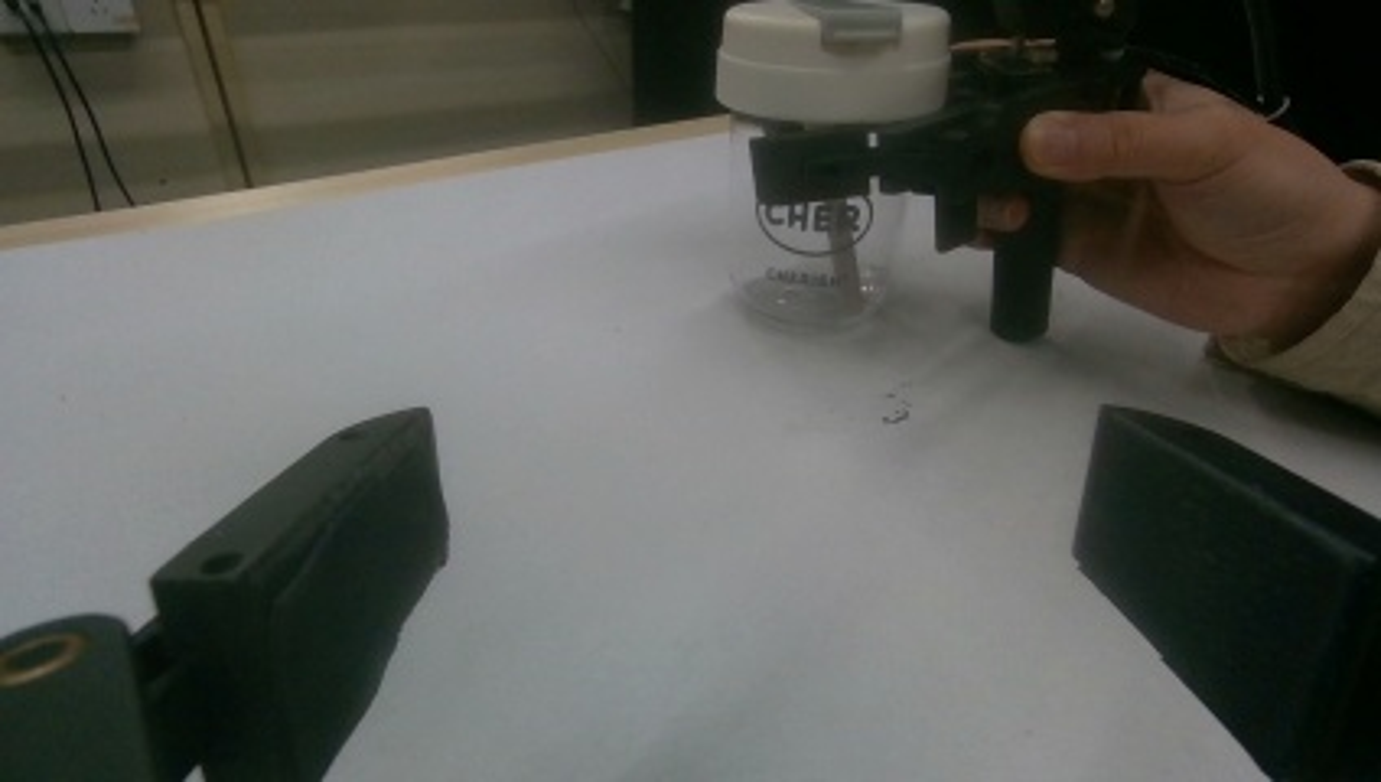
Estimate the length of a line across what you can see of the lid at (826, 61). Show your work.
Physical span: about 7.8 cm
Opposite edges: (718, 61), (946, 61)
Span in the image = 946 - 718 = 228 px
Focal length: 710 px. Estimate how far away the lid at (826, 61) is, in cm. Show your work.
Distance from the camera = focal length * physical span / span in the image = 710 * 7.8 / 228 = 24.3 cm
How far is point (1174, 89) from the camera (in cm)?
24.2
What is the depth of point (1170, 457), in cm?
8.0
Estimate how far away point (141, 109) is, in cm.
116.8
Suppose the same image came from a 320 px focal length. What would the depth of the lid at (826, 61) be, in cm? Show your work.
Distance from the camera = focal length * physical span / span in the image = 320 * 7.8 / 228 = 10.9 cm
